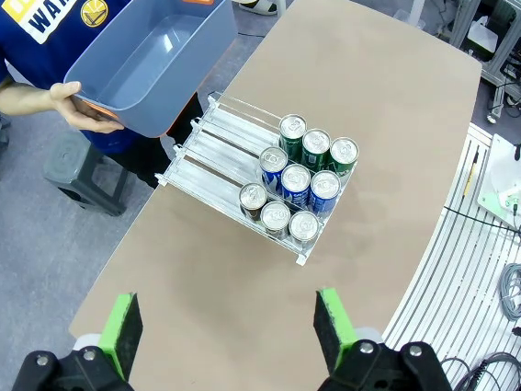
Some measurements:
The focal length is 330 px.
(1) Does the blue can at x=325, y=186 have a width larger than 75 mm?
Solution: No
